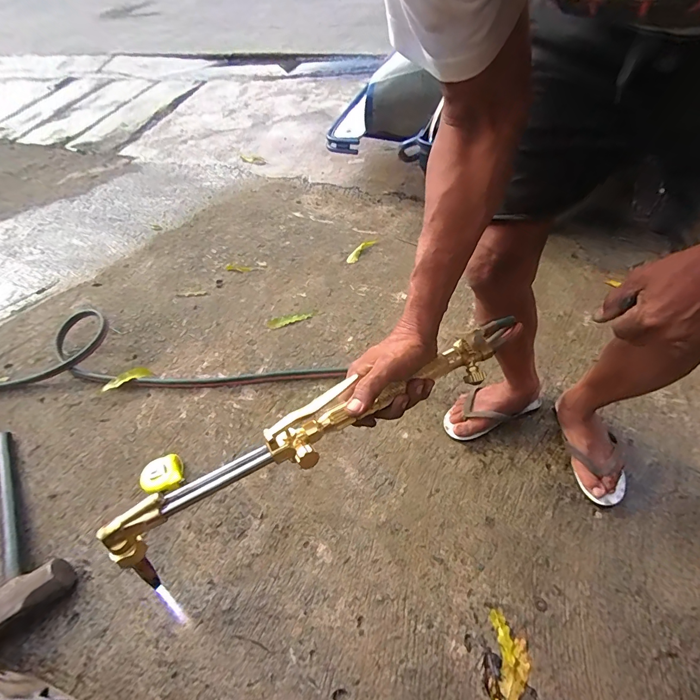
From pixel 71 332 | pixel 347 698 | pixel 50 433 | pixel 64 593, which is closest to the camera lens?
pixel 347 698

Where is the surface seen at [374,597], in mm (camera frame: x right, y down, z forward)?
(40, 409, 620)

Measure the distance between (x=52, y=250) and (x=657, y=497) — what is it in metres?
1.929

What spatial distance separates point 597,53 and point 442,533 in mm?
720

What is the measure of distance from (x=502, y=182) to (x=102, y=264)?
1430mm

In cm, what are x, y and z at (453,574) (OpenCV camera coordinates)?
(17.8, 38.6, 64.3)

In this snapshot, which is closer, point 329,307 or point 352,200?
point 329,307

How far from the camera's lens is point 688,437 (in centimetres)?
78.7

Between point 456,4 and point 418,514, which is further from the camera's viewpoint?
point 418,514

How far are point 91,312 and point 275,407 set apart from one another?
0.596 meters

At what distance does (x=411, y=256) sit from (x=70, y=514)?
1.163 meters

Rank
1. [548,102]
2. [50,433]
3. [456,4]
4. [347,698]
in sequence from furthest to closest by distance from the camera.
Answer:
[50,433] → [347,698] → [548,102] → [456,4]

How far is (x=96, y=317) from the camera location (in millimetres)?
1101

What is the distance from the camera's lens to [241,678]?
1.848 ft

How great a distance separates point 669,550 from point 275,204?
1665 millimetres

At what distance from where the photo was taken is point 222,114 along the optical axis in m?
2.231

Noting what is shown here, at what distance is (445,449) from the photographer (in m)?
0.808

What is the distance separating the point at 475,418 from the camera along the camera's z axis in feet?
2.651

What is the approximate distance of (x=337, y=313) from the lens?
1143 millimetres

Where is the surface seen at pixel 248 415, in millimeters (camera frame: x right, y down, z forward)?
(-243, 156, 893)

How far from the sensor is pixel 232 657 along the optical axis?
0.580 meters

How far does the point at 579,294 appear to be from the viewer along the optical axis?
3.726 feet
